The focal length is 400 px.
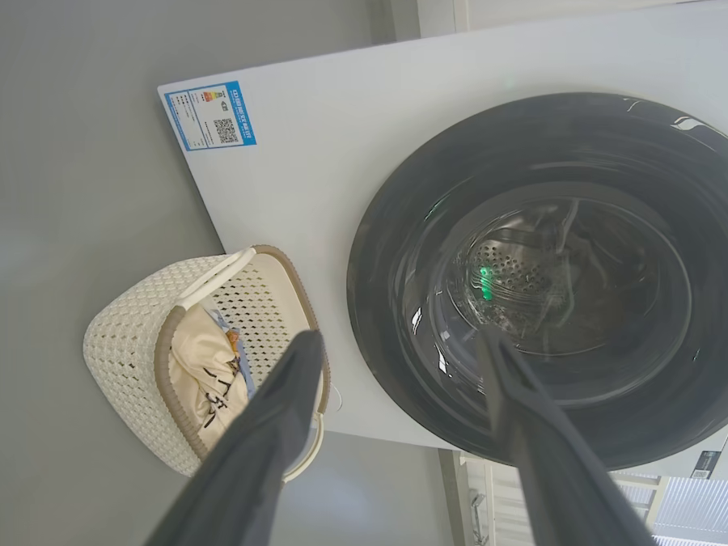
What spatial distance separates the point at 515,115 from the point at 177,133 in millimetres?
391

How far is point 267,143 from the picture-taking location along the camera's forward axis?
18.11 inches

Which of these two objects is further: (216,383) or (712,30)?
(216,383)

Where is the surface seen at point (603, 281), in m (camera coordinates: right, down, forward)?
(0.279, 0.010, 0.441)

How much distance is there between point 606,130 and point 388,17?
774 millimetres

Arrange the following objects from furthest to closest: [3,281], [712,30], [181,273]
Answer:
[181,273] > [3,281] > [712,30]

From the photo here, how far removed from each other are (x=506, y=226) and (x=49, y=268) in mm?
461

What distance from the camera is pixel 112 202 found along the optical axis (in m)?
0.452

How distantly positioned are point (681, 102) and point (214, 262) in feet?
1.500

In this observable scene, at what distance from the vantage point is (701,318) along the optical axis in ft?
1.237

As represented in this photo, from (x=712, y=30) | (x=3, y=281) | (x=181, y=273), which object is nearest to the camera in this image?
(x=712, y=30)

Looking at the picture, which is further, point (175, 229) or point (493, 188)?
point (175, 229)

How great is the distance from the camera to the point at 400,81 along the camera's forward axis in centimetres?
37.4

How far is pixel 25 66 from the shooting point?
1.222 feet

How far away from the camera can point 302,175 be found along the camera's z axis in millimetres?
464

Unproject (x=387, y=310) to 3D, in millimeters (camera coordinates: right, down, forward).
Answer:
(29, 44, 477)

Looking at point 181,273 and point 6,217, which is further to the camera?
point 181,273

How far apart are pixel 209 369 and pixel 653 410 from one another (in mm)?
509

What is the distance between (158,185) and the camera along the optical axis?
1.656 ft

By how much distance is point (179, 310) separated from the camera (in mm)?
374

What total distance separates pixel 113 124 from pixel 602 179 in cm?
49.9

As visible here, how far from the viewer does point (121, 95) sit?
0.457 meters

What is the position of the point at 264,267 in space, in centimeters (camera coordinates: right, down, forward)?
(-12.4, -0.7, 53.0)
